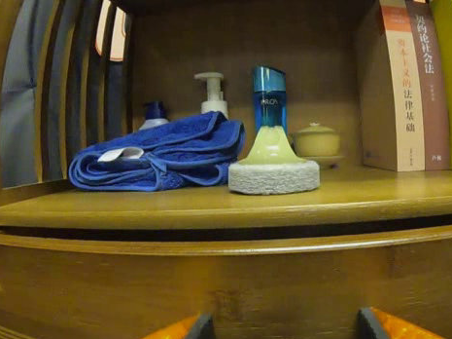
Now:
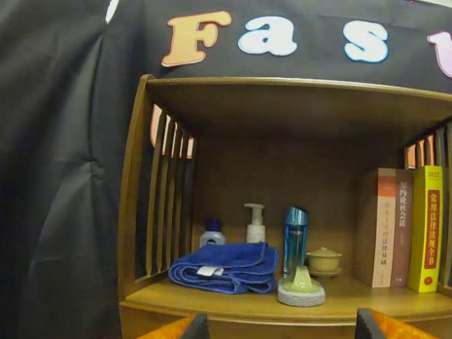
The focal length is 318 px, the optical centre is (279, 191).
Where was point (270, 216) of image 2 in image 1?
[235, 90]
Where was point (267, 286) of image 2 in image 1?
[216, 173]
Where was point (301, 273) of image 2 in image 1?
[271, 133]
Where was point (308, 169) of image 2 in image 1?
[281, 27]
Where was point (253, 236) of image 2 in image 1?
[208, 117]
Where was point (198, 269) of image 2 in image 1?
[102, 155]
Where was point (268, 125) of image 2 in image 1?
out of view
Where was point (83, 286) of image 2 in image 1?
hidden
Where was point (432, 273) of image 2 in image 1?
out of view
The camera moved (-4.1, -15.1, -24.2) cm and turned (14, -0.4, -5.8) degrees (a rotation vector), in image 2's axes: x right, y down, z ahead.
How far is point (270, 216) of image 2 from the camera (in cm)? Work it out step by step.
Same point in image 1: (235, 90)
Lens distortion: too large to triangulate
Depth: about 82.7 cm
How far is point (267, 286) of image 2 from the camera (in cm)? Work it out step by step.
Same point in image 1: (216, 173)
Lens distortion: too large to triangulate
Depth: about 57.0 cm
